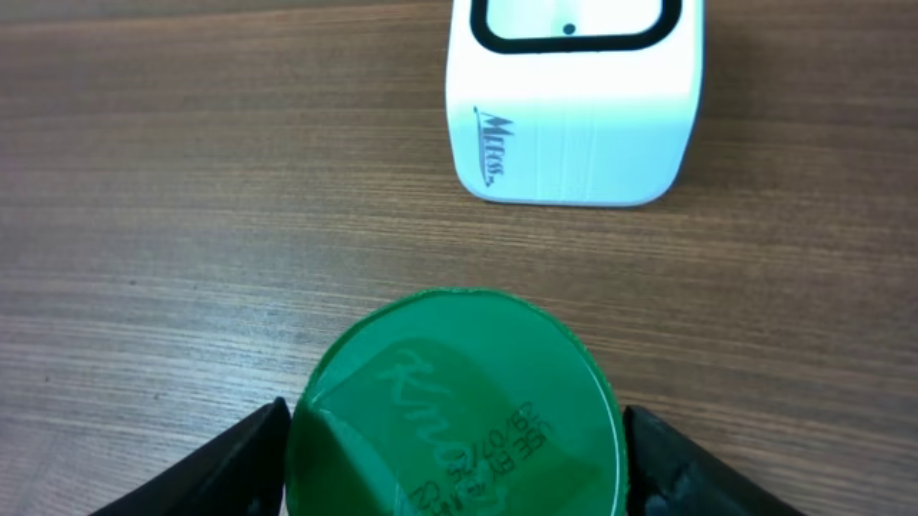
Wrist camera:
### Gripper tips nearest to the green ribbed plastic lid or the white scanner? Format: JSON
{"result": "green ribbed plastic lid"}

